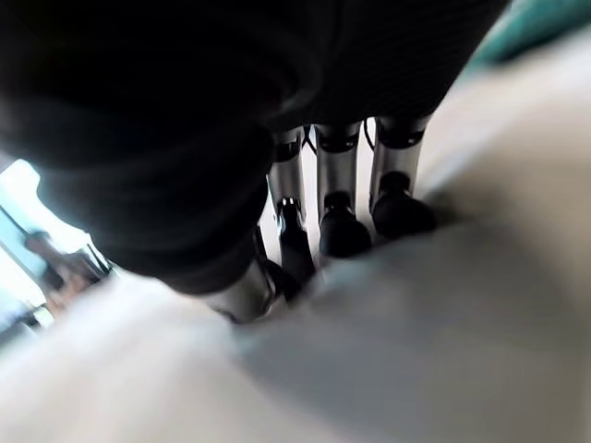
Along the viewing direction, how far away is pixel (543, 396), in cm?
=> 9.5 centimetres
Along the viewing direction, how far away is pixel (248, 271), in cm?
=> 12.1 centimetres
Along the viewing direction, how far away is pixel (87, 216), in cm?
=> 7.7 centimetres
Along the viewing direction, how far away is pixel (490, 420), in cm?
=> 9.7 centimetres
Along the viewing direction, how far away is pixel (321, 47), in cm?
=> 6.9 centimetres
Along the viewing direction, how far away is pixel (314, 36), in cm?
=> 6.6 centimetres
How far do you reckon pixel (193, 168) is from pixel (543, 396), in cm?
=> 13.0 centimetres
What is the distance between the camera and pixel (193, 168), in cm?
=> 7.1 centimetres
